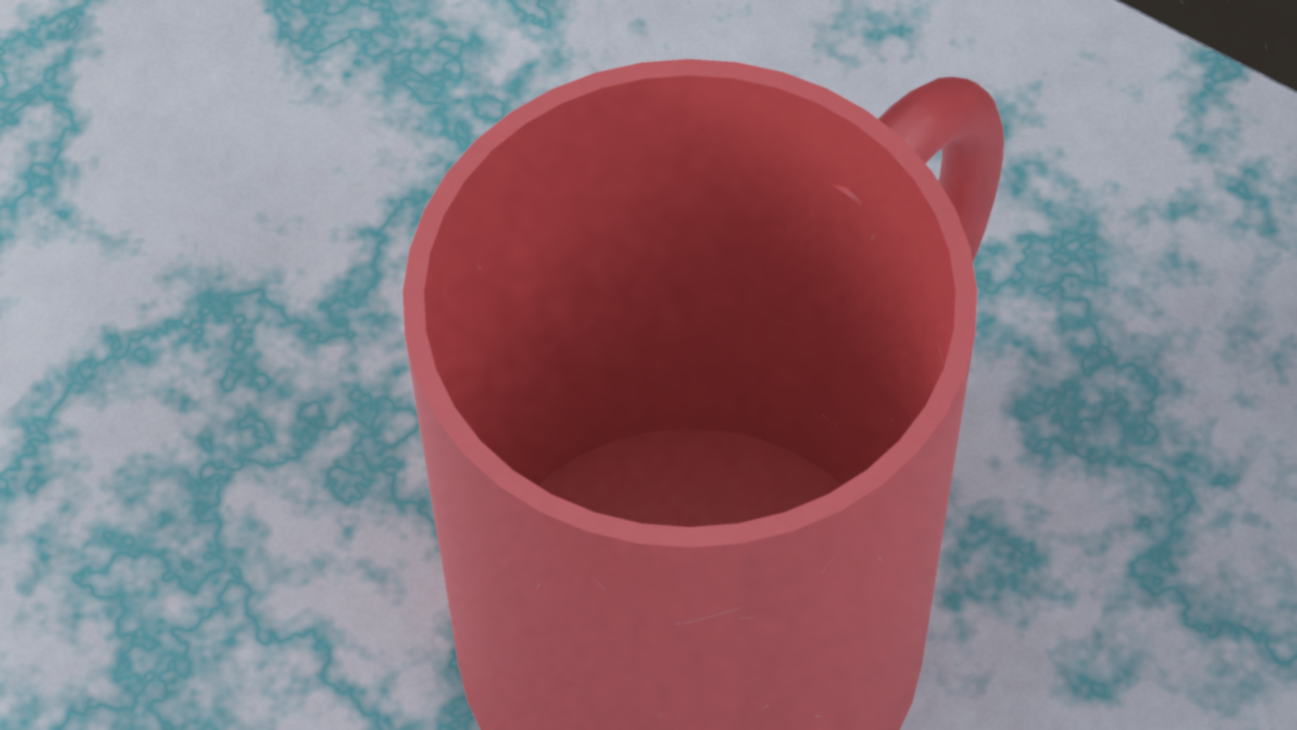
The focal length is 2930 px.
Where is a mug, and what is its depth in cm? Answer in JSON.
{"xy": [697, 385], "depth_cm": 50.6}
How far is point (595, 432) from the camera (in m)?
0.513
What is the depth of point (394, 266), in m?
0.542
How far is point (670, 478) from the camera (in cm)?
51.4
